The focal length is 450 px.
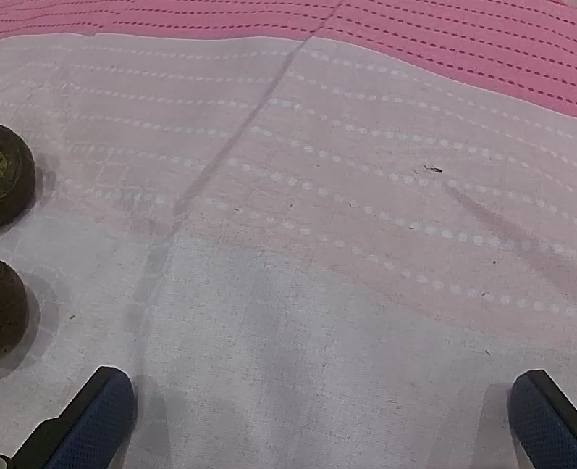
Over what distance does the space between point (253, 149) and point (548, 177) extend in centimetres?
11.9

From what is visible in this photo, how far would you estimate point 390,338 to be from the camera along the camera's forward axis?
12.1cm

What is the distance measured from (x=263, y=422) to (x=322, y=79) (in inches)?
5.83

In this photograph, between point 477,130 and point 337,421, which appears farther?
point 477,130

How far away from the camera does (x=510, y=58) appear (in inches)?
8.33

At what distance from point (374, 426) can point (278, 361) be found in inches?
1.24

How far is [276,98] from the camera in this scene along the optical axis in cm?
18.8

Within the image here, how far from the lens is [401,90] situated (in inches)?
7.47

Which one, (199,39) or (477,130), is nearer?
(477,130)

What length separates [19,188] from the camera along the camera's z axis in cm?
15.3

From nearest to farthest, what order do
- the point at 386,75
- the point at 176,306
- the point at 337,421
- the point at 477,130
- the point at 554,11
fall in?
the point at 337,421
the point at 176,306
the point at 477,130
the point at 386,75
the point at 554,11

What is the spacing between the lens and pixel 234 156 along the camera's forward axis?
0.167 metres

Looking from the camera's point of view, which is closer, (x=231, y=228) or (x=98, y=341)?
(x=98, y=341)

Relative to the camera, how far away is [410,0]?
0.833 feet

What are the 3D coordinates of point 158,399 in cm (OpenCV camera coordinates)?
(-3.6, 4.5, 11.3)

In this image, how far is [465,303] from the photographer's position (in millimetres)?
126

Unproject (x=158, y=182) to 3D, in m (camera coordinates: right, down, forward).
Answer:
(-0.049, -0.020, 0.163)

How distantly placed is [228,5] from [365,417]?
0.836 ft

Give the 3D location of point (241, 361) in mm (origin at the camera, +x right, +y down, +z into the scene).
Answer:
(-13, 35, 119)

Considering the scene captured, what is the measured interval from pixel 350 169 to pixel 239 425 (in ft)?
0.319

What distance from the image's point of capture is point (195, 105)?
0.629 ft

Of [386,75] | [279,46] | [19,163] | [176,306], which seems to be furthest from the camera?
[279,46]

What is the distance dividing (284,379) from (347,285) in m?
0.034
